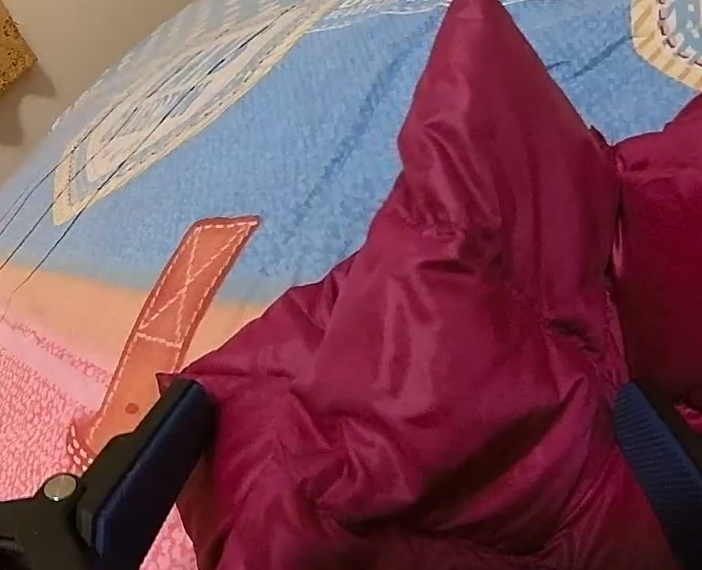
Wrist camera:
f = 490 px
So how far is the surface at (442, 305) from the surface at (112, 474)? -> 66 millimeters
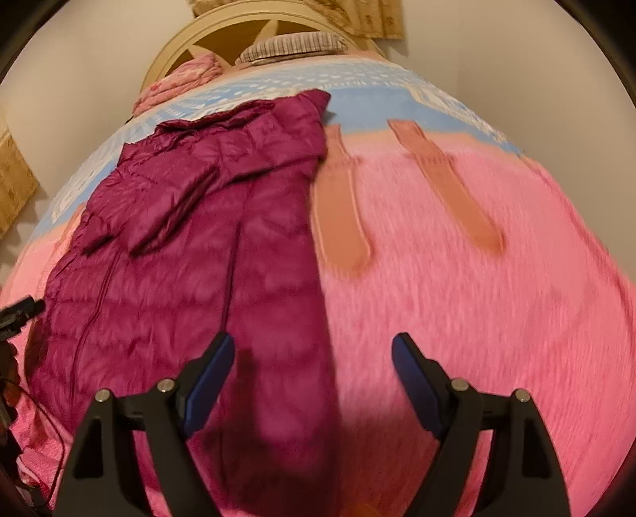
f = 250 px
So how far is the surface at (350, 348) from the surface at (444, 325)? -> 61 millimeters
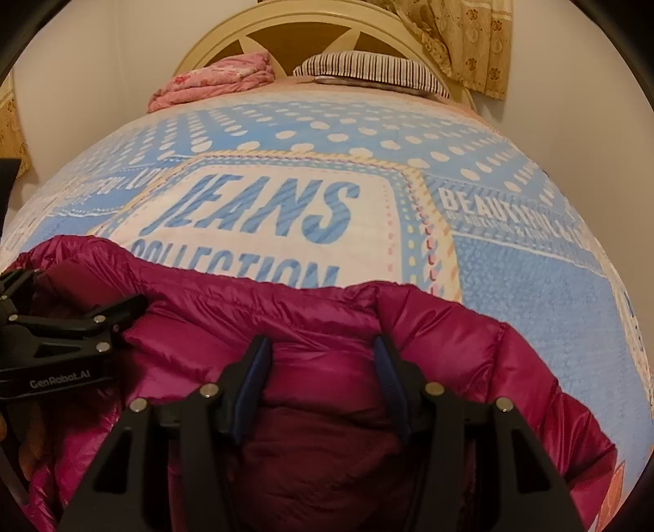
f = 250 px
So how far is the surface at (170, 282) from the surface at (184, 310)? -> 20 millimeters
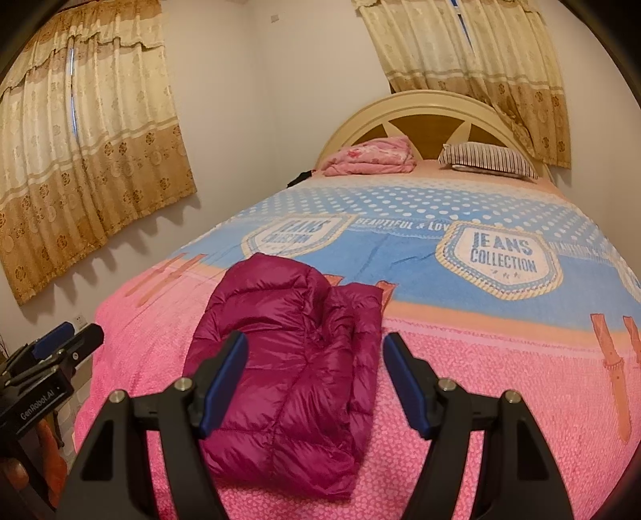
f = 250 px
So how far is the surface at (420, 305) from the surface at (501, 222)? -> 477 millimeters
